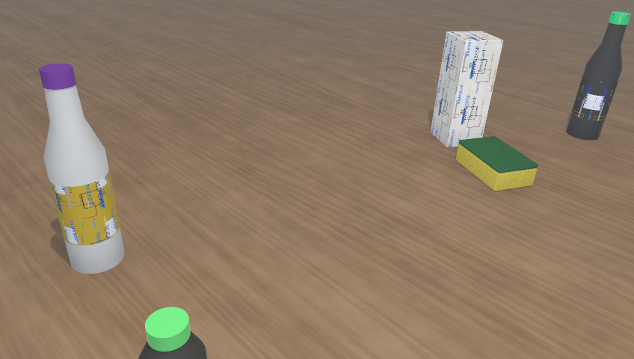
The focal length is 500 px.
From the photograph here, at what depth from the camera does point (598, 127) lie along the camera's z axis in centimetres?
94.6

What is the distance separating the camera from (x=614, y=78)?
89.9 cm

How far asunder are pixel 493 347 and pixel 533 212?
28.9 cm

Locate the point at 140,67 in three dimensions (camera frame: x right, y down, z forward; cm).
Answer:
(-44.5, -28.3, 125.7)

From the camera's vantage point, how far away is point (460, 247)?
639mm

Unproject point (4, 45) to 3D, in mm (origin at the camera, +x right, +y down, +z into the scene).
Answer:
(-871, -372, 1386)

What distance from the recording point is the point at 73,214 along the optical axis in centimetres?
52.9

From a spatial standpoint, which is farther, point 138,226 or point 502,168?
point 502,168

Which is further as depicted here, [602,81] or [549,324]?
[602,81]

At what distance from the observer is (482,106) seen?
88.0 centimetres

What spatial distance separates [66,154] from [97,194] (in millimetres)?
54

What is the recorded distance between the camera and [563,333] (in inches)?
20.28

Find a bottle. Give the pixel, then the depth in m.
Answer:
(599,82), 0.905 m

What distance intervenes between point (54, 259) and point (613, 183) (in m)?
0.83

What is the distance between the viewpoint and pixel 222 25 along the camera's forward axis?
170.7cm

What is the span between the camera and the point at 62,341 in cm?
48.1

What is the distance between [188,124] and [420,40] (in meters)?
0.96

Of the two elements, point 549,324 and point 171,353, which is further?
point 549,324

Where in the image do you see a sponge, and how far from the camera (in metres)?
(496,163), 0.769 metres

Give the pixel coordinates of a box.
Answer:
(465, 86)
